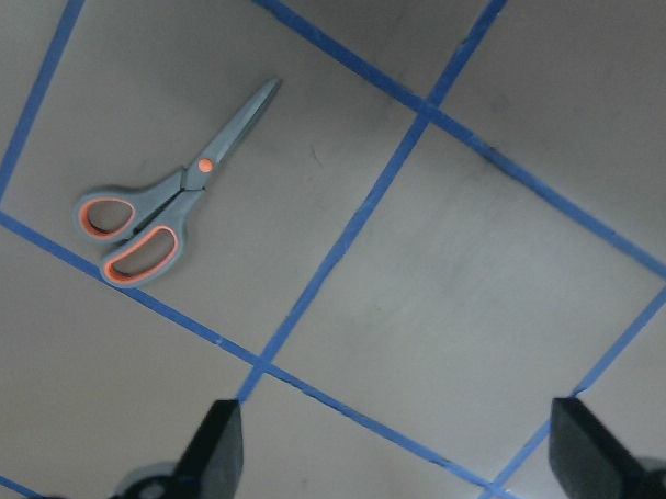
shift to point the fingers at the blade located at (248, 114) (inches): left by 3.4, then up by 5.5
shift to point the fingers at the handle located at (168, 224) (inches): left by 5.8, then up by 2.5
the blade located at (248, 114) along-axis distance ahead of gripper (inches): 8.2
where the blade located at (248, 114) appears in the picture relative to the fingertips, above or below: above
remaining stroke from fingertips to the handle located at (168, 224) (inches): 8.6
